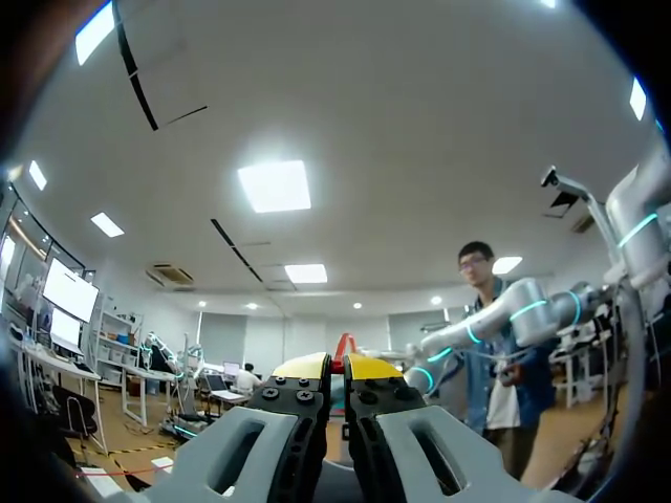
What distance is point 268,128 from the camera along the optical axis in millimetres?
1355

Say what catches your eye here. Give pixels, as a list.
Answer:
- red tape (338, 367)

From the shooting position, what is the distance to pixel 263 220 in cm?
231.3

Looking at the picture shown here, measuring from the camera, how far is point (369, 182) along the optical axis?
1.899 meters

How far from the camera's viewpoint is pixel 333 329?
529.7 cm

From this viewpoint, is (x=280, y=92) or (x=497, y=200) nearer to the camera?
(x=280, y=92)

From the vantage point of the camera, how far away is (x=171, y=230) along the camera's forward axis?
227.1cm

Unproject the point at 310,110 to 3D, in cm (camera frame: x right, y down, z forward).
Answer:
(-20.3, -101.7, 125.7)

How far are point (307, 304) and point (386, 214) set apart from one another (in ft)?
9.576

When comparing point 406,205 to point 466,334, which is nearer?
point 466,334

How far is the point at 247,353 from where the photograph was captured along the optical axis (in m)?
5.072

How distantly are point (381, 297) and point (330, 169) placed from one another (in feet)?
10.145

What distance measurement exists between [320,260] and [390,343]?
10.756 feet

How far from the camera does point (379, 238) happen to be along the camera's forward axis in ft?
8.884

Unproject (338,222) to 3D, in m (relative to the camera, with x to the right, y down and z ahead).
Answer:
(-0.027, -0.405, 2.408)

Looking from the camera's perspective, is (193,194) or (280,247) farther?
(280,247)

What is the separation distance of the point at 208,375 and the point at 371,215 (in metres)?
2.577

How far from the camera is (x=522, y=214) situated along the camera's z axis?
2175 millimetres
